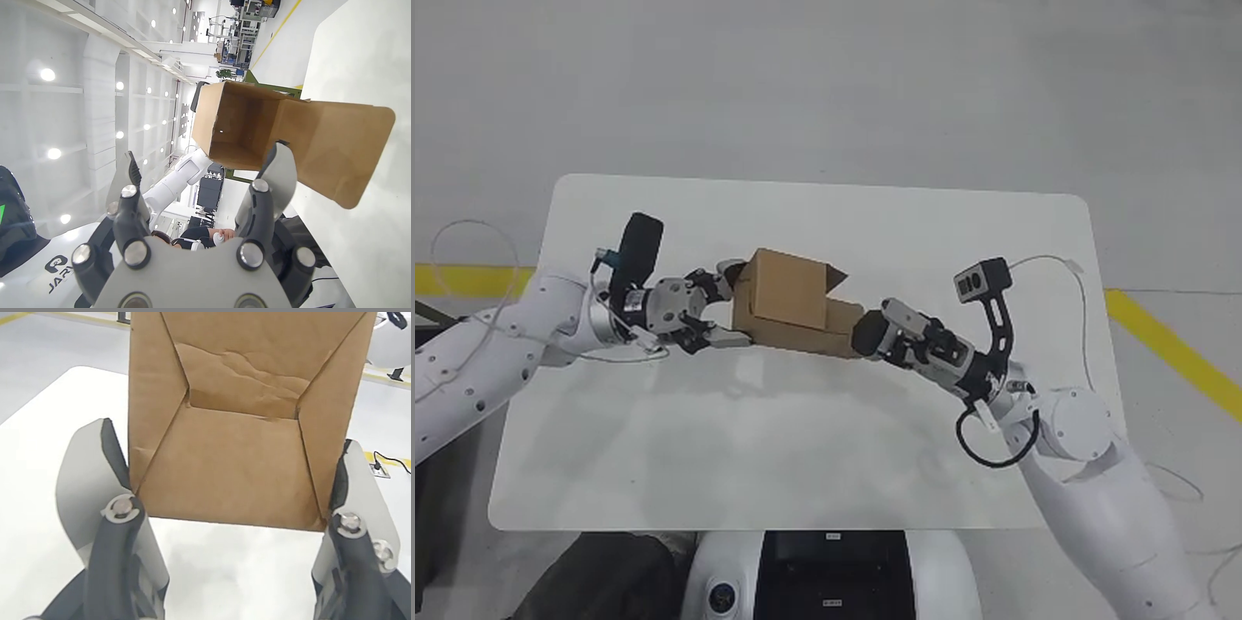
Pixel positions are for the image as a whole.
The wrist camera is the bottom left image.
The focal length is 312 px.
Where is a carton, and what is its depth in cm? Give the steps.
Location: (241, 387)
Endpoints: (128, 381), (351, 412)
Size in the image = sqrt((351 - 128)**2 + (412 - 381)**2) = 225 px
Real size ~ 7.7 cm
Depth = focal length * real size / size in the image = 312 * 7.7 / 225 = 10.7 cm
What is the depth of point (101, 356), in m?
2.31
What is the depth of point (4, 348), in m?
2.08
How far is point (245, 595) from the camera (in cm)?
34.6
